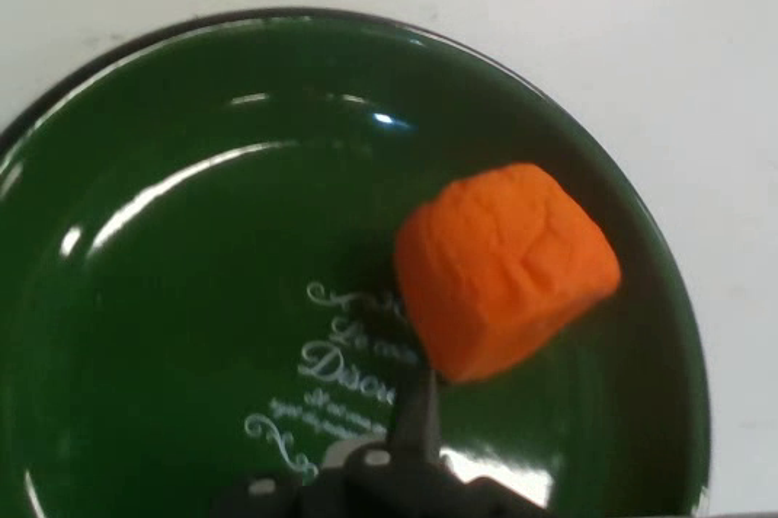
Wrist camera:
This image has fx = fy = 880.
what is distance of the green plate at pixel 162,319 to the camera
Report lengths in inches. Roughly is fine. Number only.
10

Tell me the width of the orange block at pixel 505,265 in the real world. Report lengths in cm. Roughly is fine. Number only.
6

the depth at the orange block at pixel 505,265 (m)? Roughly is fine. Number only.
0.26

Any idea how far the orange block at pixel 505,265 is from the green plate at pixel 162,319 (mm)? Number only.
102

